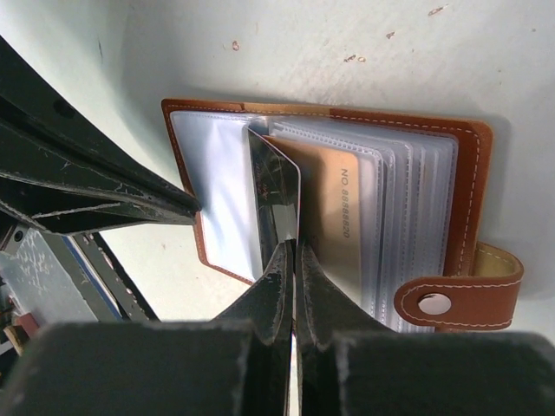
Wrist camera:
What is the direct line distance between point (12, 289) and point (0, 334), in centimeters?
Approx. 34.5 centimeters.

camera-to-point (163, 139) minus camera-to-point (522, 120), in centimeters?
Approx. 12.1 centimeters.

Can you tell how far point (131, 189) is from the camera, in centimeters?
Approx. 18.4 centimeters.

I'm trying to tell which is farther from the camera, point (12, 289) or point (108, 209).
Point (12, 289).

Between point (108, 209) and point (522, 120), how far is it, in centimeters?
Approx. 18.9 centimeters.

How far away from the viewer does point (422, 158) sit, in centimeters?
Approx. 11.4 centimeters.

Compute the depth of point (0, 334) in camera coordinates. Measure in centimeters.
Approx. 95.5 centimeters.

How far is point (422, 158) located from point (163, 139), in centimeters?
Approx. 15.9 centimeters.

